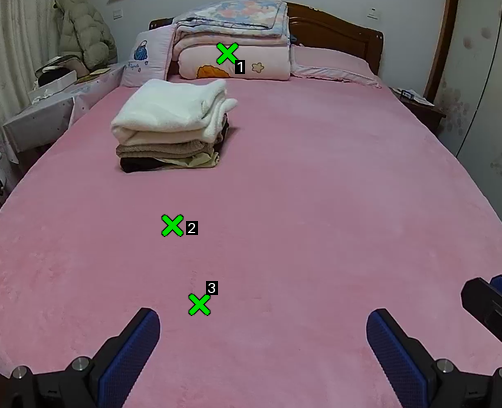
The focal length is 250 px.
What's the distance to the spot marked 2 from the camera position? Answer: around 44.5 centimetres
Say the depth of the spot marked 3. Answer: around 32.7 centimetres
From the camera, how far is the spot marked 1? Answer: around 113.6 centimetres
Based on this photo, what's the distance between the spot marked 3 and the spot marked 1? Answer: around 122.8 centimetres
